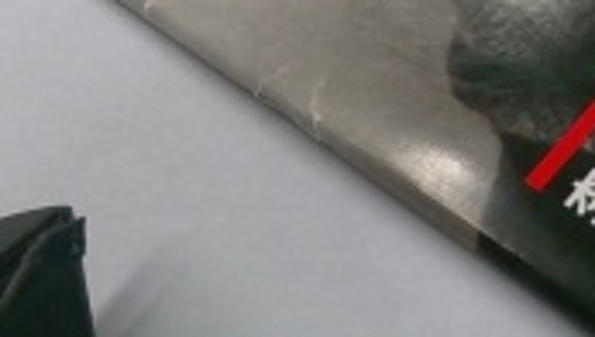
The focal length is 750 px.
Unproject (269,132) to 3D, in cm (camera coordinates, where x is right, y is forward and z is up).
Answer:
(-0.4, 13.0, 0.6)

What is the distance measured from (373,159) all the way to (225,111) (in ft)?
0.094

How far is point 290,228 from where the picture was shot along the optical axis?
0.121 metres

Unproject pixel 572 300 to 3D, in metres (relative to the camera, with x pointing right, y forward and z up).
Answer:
(0.041, 0.105, -0.019)

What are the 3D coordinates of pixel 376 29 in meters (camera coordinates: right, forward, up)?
(0.014, 0.132, 0.024)

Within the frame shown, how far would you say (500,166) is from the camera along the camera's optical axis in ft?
0.382

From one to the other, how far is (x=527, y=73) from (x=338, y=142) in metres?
0.034

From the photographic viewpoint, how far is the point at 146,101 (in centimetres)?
13.7

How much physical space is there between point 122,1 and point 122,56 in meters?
0.011

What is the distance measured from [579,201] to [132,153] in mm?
74

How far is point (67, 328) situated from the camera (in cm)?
8.3

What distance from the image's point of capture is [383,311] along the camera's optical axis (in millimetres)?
112

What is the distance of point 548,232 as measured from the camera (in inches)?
4.33

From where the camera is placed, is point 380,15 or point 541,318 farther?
point 380,15

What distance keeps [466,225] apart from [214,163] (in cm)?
4.3

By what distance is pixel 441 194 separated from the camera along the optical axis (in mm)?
115

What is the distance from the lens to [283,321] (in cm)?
11.4

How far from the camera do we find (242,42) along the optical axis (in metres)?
0.134

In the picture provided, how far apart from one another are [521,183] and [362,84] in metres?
0.032

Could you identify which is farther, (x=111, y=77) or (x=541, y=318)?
(x=111, y=77)

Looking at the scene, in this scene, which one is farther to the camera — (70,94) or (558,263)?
(70,94)
